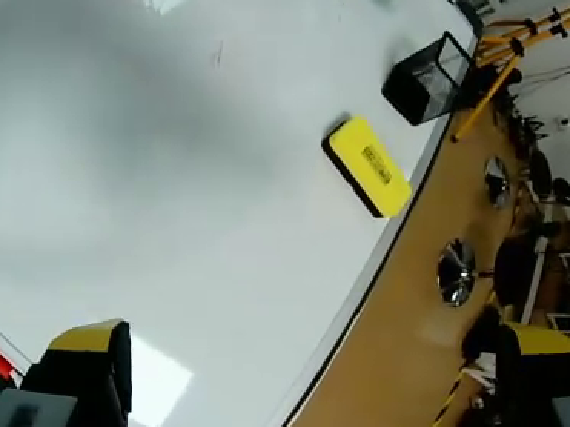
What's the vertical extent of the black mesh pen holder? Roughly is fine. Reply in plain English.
The black mesh pen holder rises 10 centimetres from the work surface.
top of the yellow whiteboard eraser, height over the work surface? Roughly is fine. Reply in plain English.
The top of the yellow whiteboard eraser is 3 centimetres above the work surface.
